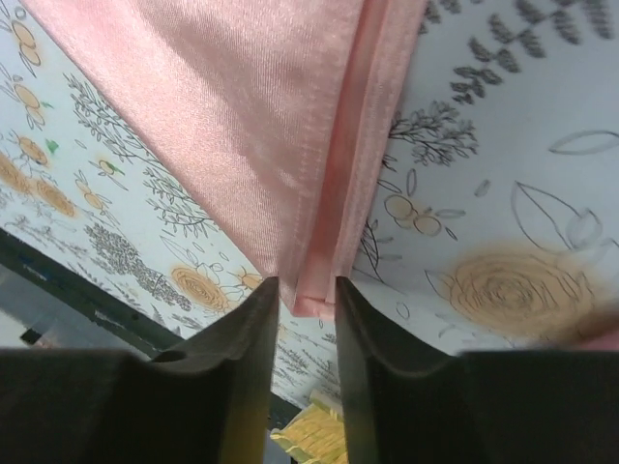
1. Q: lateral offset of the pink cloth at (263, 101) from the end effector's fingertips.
Left by 1.1 cm
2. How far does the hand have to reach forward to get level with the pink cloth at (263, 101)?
About 1.1 cm
